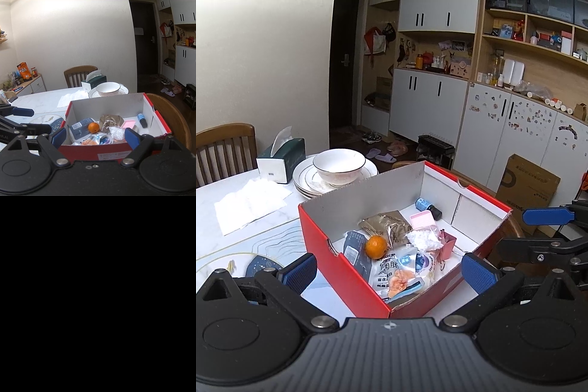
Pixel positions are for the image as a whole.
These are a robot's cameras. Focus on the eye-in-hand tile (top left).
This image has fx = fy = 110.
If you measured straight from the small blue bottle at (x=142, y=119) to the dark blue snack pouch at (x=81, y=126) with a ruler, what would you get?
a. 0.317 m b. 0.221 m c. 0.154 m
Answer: b.
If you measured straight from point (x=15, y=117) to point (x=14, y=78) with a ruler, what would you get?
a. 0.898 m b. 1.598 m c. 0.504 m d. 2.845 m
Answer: a.
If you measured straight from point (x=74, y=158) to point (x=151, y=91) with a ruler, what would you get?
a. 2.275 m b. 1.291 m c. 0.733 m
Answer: a.
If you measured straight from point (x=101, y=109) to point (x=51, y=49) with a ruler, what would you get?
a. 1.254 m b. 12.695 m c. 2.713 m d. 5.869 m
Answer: a.
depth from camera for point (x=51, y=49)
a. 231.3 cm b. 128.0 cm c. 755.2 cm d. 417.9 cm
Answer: b.
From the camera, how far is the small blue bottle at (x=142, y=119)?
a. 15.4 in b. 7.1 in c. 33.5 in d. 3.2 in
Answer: a.
